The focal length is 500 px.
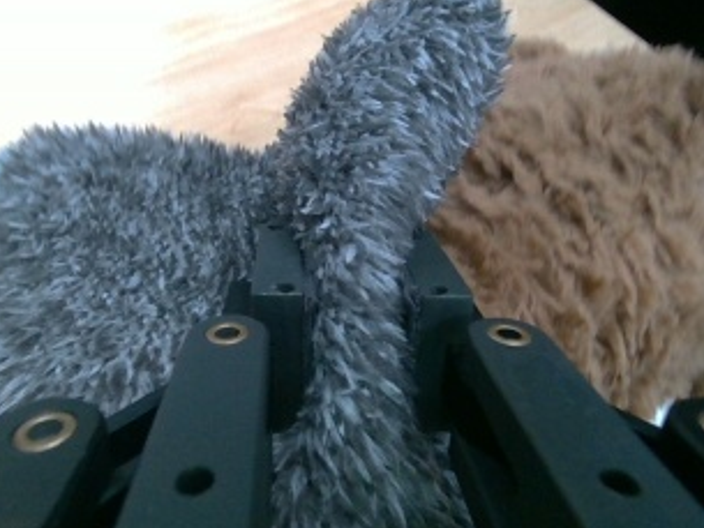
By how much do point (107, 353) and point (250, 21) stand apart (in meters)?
0.267

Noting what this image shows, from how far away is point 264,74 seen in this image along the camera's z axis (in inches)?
11.36

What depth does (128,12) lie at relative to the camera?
0.285m

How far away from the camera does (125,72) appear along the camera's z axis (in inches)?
10.27

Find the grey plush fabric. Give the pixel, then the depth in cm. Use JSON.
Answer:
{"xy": [363, 222], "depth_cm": 9.3}

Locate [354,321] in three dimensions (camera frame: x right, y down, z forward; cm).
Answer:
(0.0, 1.0, 8.6)

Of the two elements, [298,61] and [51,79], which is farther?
[298,61]

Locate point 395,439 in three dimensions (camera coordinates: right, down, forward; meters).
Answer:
(0.007, 0.028, 0.081)

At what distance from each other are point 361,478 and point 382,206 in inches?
1.88

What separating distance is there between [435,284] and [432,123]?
0.118ft

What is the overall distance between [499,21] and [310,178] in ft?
0.180

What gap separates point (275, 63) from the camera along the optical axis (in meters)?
0.296

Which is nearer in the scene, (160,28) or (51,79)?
(51,79)

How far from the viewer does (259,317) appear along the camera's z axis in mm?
83

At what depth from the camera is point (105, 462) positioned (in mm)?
58

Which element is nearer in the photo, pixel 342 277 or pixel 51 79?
pixel 342 277

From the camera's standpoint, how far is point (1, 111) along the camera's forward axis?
227 mm

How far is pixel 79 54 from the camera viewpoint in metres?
0.259

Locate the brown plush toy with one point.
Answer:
(615, 222)
